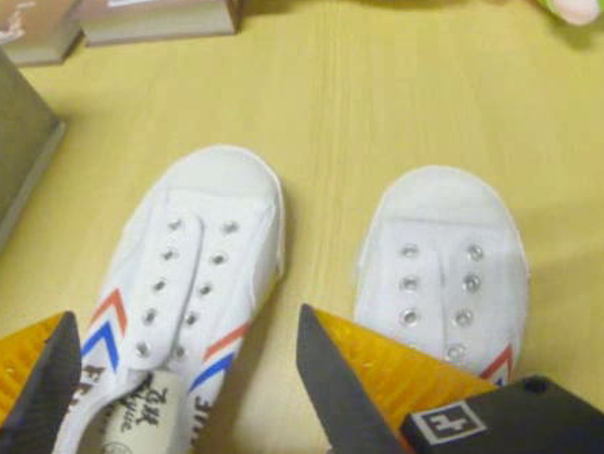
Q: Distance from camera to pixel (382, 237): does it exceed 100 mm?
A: Yes
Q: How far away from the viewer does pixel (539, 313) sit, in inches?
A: I'd estimate 9.0 in.
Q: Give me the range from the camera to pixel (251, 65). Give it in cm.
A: Maybe 34.8 cm.
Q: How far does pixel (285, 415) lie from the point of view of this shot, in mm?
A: Approximately 217 mm.
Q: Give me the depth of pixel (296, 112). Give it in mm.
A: Depth: 318 mm.
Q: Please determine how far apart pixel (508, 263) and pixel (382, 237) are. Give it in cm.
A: Estimated: 6.2 cm.
